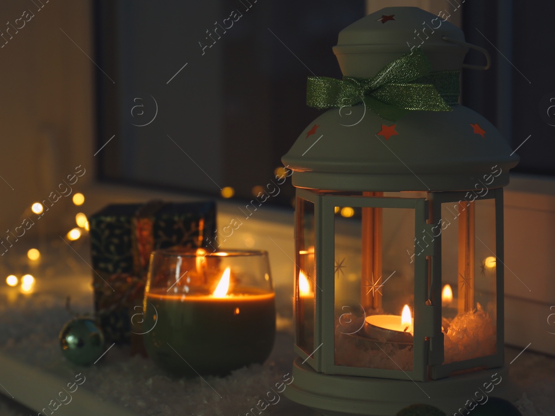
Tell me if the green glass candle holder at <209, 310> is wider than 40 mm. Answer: Yes
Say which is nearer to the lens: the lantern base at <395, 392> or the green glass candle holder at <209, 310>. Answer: The lantern base is closer to the camera.
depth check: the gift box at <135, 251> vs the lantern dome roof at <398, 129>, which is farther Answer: The gift box is the more distant one.
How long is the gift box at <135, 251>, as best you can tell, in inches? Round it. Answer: I make the gift box at <135, 251> about 4 in.
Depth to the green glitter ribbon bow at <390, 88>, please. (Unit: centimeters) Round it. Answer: 72 cm.
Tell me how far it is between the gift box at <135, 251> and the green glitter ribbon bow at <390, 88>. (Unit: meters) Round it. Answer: I get 0.32 m.
